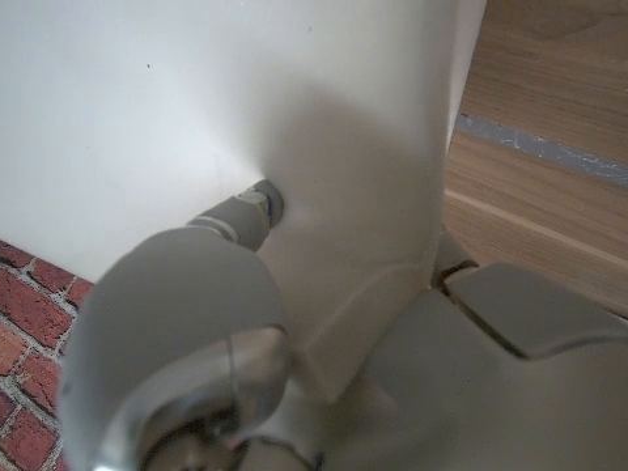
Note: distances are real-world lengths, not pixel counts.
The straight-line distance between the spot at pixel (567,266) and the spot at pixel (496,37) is 299mm.
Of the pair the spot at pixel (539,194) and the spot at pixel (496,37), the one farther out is the spot at pixel (539,194).
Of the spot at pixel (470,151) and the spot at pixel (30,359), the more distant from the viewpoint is the spot at pixel (30,359).
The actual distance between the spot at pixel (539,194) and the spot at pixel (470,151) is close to 82mm.
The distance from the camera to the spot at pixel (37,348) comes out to 474mm.
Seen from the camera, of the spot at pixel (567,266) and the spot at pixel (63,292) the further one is the spot at pixel (63,292).
